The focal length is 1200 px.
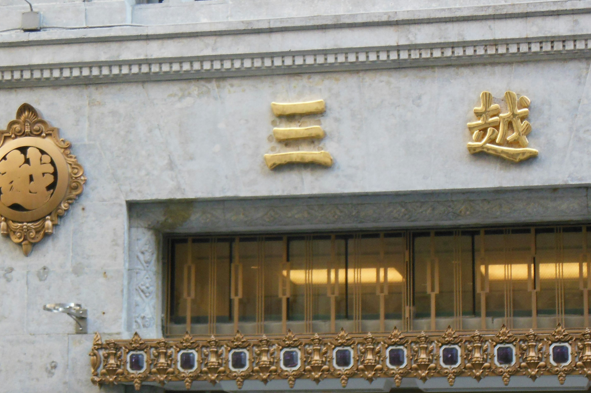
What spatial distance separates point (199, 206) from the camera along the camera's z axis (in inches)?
564

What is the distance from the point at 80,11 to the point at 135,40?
0.85m

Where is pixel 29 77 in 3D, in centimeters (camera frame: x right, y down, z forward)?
(-323, -145, 1452)

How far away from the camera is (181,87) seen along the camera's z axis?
1434 cm

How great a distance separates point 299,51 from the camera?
549 inches

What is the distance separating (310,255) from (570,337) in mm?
3515

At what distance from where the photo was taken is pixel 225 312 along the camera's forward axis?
14.7m

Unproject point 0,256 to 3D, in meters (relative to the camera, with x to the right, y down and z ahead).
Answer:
(-3.54, 0.72, 14.31)

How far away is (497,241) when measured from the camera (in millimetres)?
14327

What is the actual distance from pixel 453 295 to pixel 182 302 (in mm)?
3336

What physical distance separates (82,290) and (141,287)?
0.70 meters

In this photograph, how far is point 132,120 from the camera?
565 inches

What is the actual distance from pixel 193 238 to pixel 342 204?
2067mm

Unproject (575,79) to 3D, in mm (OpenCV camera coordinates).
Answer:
(3142, -1313, 13528)

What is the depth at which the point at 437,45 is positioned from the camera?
44.9 feet

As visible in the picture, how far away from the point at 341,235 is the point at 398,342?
2.18m

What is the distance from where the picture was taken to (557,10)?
13.4 meters

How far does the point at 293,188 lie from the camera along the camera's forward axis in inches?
549
